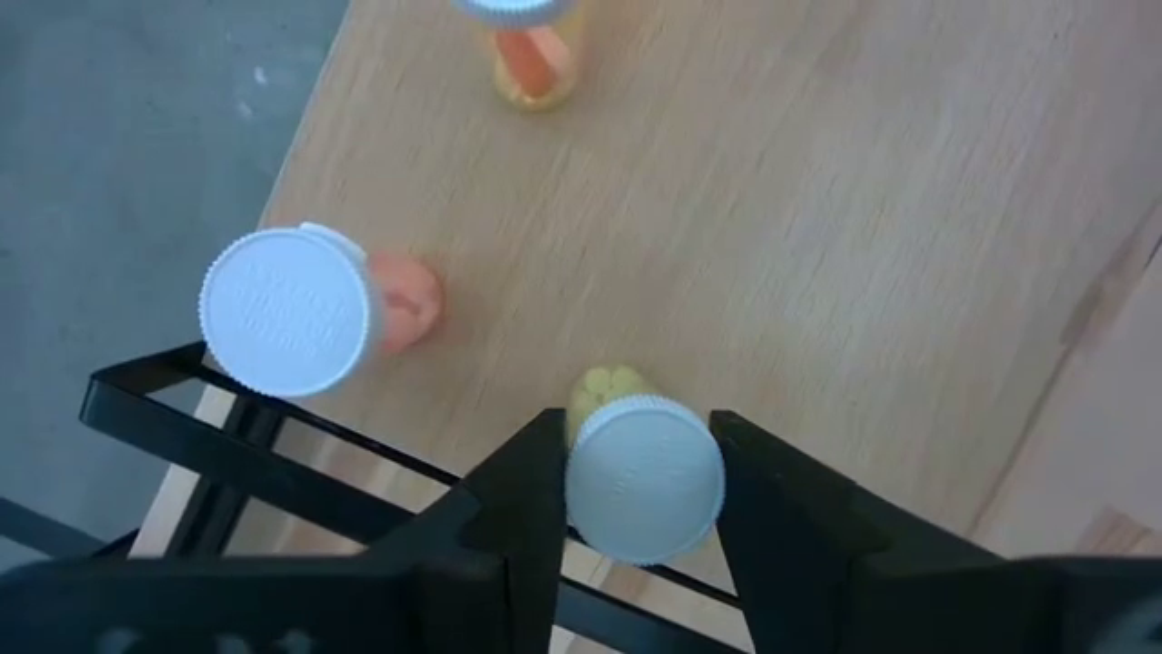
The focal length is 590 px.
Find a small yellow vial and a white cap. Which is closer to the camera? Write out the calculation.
Small yellow vial: at (541, 42), depth: about 13.1 cm
White cap: at (647, 471), depth: about 9.3 cm
Depths: 9.3 < 13.1
Closer: white cap
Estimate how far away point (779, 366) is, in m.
0.15
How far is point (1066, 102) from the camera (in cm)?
15.0
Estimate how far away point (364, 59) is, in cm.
14.5
